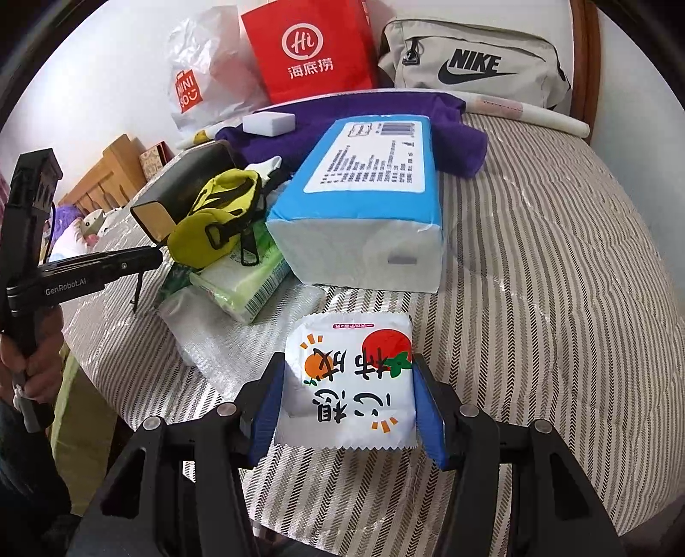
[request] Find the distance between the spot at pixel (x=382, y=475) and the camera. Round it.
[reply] Close to 10 cm.
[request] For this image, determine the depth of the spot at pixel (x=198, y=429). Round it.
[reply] I'd estimate 6 cm.
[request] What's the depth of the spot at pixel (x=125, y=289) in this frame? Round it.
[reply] I'd estimate 22 cm.
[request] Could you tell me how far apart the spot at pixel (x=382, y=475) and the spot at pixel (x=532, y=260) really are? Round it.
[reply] Roughly 17 cm in a straight line.
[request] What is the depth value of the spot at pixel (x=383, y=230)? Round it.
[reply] About 12 cm from the camera.
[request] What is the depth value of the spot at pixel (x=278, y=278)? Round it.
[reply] Close to 17 cm.
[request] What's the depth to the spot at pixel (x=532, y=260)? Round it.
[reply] Looks like 15 cm.
